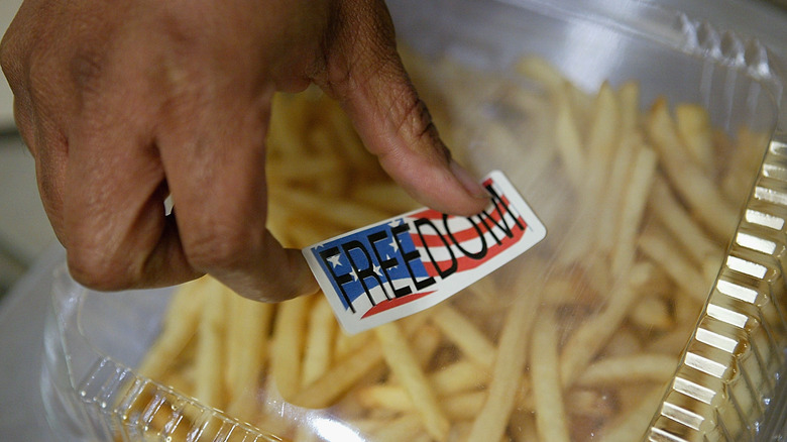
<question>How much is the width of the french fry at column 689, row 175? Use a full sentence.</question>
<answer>The span of the french fry at column 689, row 175 from edge to edge is 0.010 metres.</answer>
